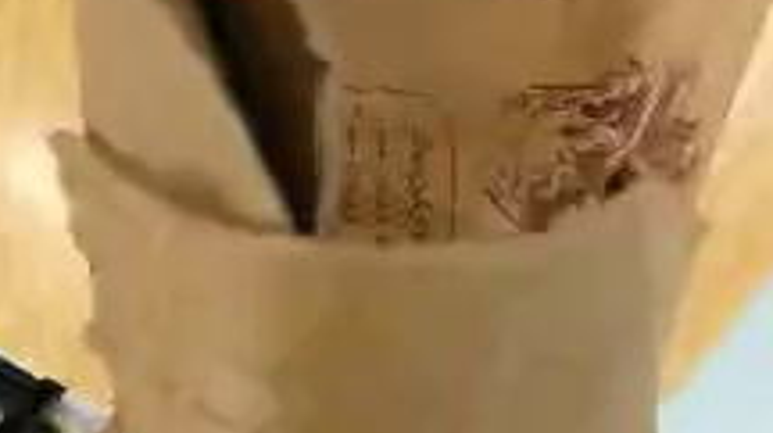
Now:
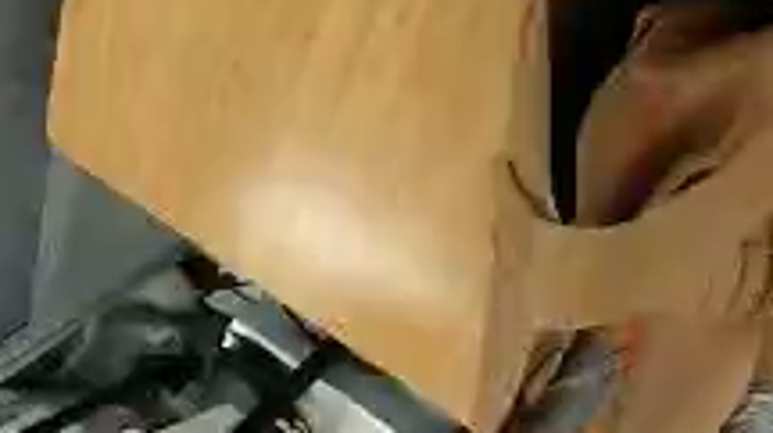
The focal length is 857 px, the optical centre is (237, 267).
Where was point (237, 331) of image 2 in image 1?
out of view
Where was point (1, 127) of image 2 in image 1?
out of view
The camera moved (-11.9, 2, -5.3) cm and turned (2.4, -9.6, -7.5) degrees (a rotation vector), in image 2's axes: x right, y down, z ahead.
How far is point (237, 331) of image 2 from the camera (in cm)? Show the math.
Match in image 1: out of view, so can't triangulate
Estimated depth ≈ 92.7 cm
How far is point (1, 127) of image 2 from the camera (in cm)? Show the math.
Match in image 1: out of view, so can't triangulate
Estimated depth ≈ 67.8 cm
